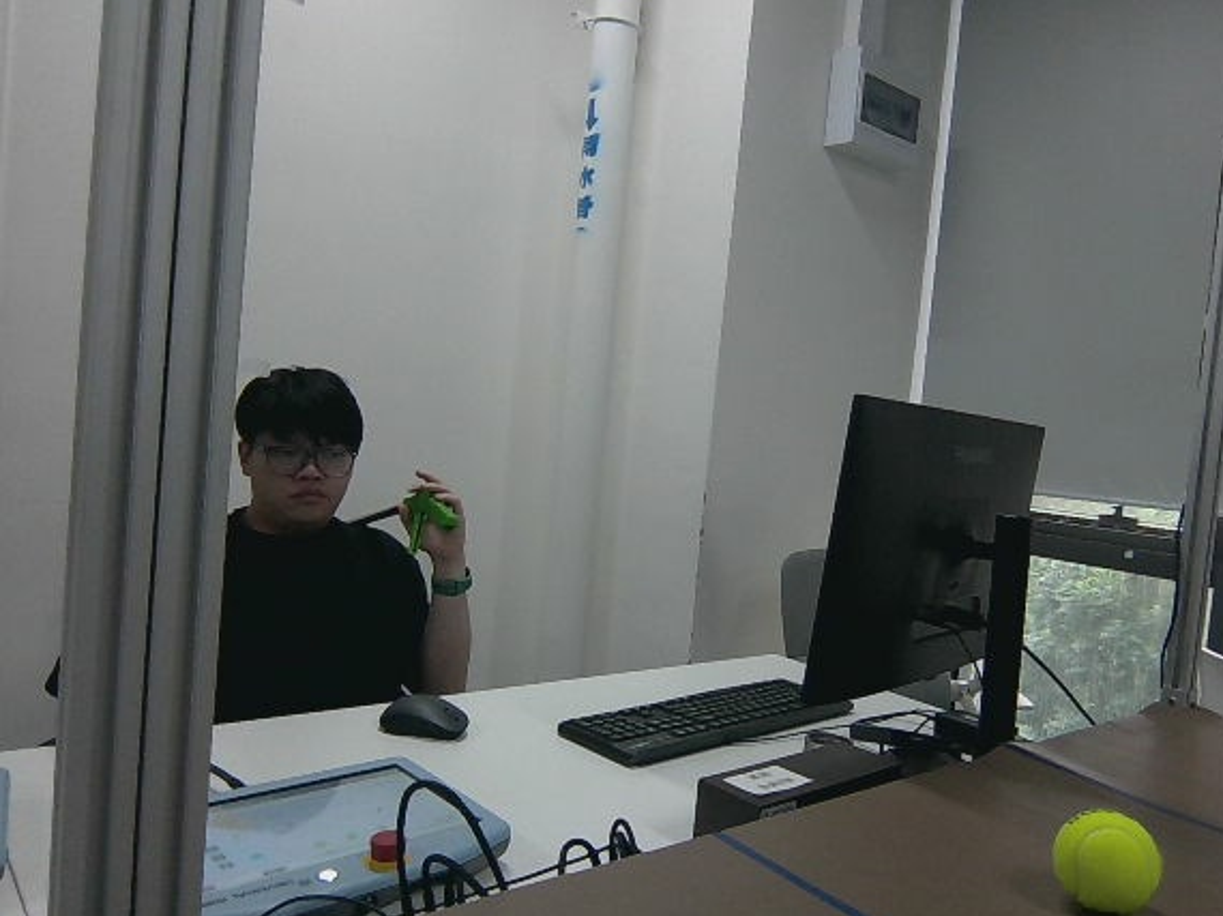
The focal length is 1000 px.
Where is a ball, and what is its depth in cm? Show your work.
Location: (1108, 863)
Edges: (1054, 862), (1161, 862)
Size in pixels = 1161 - 1054 = 107 px
Actual size ≈ 6.8 cm
Distance from the camera = focal length · actual size / size in pixels = 1000 · 6.8 / 107 = 63.6 cm
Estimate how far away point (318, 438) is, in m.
1.54
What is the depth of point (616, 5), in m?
2.47
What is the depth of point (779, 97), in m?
2.43
